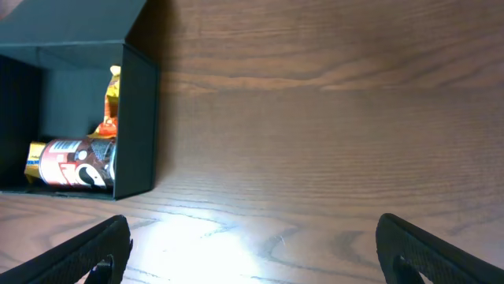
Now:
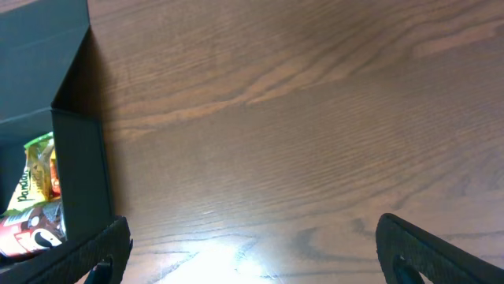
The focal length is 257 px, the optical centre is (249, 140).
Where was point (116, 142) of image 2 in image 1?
[172, 94]
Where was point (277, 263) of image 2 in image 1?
[314, 257]
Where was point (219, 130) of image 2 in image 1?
[285, 109]
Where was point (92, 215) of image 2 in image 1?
[138, 163]
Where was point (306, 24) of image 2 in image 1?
[406, 19]
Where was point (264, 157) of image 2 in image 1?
[326, 148]
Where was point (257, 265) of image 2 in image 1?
[292, 253]
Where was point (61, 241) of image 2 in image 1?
[105, 182]
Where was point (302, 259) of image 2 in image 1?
[341, 259]
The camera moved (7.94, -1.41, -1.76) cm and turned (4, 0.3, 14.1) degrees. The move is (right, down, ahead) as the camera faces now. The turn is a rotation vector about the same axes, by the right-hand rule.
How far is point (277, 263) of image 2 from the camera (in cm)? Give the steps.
In image 1: (314, 257)
Lens distortion: small
Corrected for the turn = (314, 257) rotated by (-4, -0.3, -14.1) degrees = (344, 259)
Parallax in x = 344 - 277 = 67 px
Pixels from centre = 344 - 249 = 95 px
Depth = (focal length · move right - pixels from centre · move ahead) / parallax = (257 · 7.94 - 95 · (-1.76)) / 67 = (2040.58 - (-167.2)) / 67 = 2207.78 / 67 = 33.0 cm
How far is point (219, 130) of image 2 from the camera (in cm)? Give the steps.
In image 1: (285, 109)
Lens distortion: small
Corrected for the turn = (285, 109) rotated by (-4, -0.3, -14.1) degrees = (277, 119)
Parallax in x = 277 - 219 = 58 px
Pixels from centre = 277 - 249 = 28 px
Depth = (focal length · move right - pixels from centre · move ahead) / parallax = (257 · 7.94 - 28 · (-1.76)) / 58 = (2040.58 - (-49.28)) / 58 = 2089.86 / 58 = 36.0 cm
